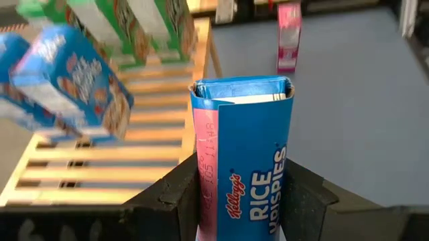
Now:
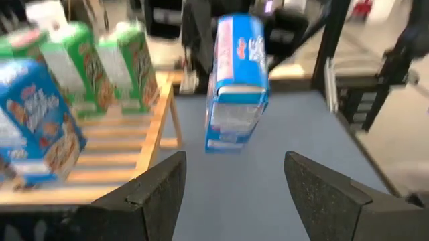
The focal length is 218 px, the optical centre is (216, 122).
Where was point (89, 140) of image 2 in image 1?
[136, 96]
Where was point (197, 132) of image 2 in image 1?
[238, 70]
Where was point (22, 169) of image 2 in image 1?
[86, 132]
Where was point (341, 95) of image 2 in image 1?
[421, 10]
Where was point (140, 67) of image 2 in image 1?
[175, 10]
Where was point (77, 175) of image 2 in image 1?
[133, 134]
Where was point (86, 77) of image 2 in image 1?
[119, 29]
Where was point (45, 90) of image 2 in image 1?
[86, 56]
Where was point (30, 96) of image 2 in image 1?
[74, 66]
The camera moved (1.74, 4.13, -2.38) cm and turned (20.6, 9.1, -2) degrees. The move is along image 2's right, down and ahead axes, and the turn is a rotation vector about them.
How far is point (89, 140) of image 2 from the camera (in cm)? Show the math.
Match in image 1: (136, 96)
Lens distortion: small
With the camera's turn undone = (136, 96) rotated by (-20.6, -9.1, 2) degrees = (91, 173)
Parallax in y = 173 - 140 = 33 px
Pixels from centre = 173 - 122 = 51 px
Depth = (focal length * move down - pixels from centre * move ahead) / parallax = (218 * 4.13 - 51 * (-2.38)) / 33 = (900.34 - (-121.38)) / 33 = 1021.72 / 33 = 31.0 cm
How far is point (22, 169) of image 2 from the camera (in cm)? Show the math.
Match in image 1: (86, 132)
Lens distortion: small
With the camera's turn undone = (86, 132) rotated by (-20.6, -9.1, 2) degrees = (16, 216)
Parallax in y = 216 - 169 = 47 px
Pixels from centre = 216 - 122 = 94 px
Depth = (focal length * move down - pixels from centre * move ahead) / parallax = (218 * 4.13 - 94 * (-2.38)) / 47 = (900.34 - (-223.72)) / 47 = 1124.06 / 47 = 23.9 cm
